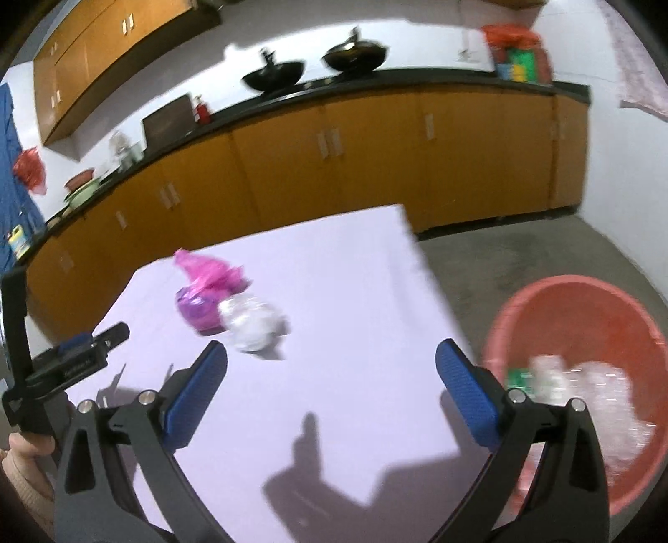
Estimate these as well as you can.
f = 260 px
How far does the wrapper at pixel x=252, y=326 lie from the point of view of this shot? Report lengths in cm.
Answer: Approximately 22.0 centimeters.
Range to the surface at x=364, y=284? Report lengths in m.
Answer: Depth: 0.280 meters.
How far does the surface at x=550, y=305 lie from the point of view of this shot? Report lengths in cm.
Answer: 22.1 centimeters or so.
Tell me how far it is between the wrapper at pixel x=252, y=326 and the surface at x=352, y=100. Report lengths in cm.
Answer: About 92.3 centimeters, straight-line.
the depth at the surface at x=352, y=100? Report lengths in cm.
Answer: I'd estimate 80.7 centimeters.
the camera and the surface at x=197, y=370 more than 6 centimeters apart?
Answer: yep
